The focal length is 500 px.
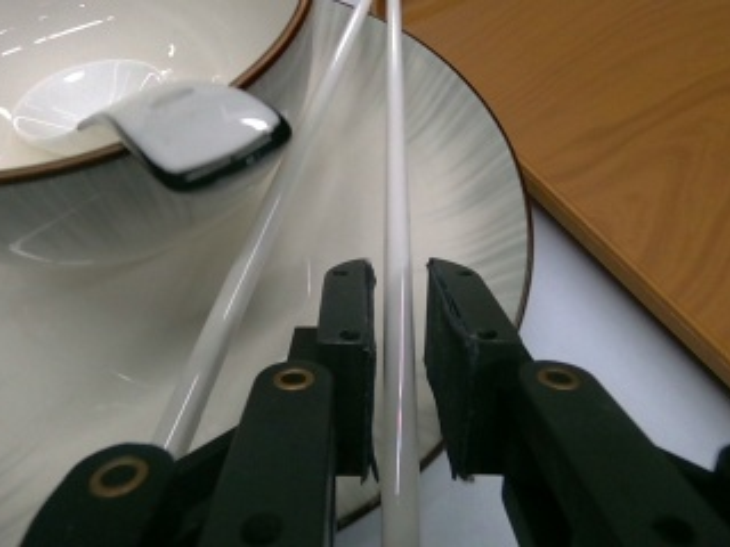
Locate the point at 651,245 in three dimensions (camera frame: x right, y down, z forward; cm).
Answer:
(9.1, -0.9, 16.0)

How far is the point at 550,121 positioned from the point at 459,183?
0.060m

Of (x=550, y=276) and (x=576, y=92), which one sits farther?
(x=576, y=92)

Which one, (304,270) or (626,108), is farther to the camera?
(626,108)

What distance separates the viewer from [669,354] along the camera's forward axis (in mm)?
146

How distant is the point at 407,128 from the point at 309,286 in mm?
67

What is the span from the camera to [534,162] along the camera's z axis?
17.4 cm

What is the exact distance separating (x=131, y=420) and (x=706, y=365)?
157 mm

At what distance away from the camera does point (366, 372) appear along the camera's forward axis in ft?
0.242

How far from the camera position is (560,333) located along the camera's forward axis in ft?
0.478

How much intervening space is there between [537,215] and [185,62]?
0.122m

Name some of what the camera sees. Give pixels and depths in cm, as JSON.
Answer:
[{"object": "white spoon", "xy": [195, 126], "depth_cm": 6.0}, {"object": "plate", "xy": [466, 194], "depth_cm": 14.7}]

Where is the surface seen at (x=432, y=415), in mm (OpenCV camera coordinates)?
(12, 27, 93)

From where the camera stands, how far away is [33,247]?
91 millimetres

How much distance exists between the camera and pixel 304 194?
15.5 cm

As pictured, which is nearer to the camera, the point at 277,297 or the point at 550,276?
the point at 277,297

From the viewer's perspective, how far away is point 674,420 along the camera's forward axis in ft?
0.446

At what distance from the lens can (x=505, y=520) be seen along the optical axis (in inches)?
4.72
